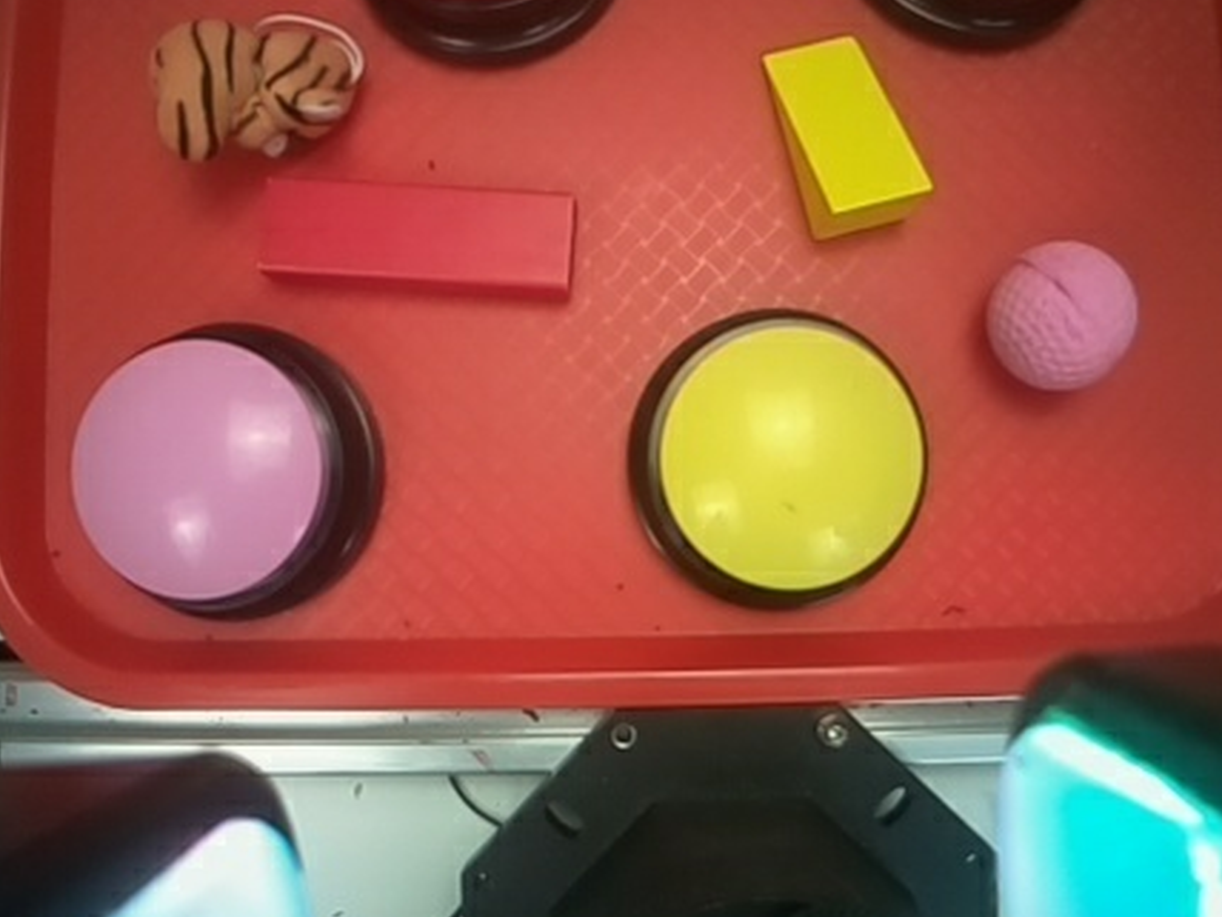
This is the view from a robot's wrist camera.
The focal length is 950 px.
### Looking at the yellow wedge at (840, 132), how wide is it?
Approximately 1.3 inches.

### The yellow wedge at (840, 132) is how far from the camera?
That's 10.8 inches.

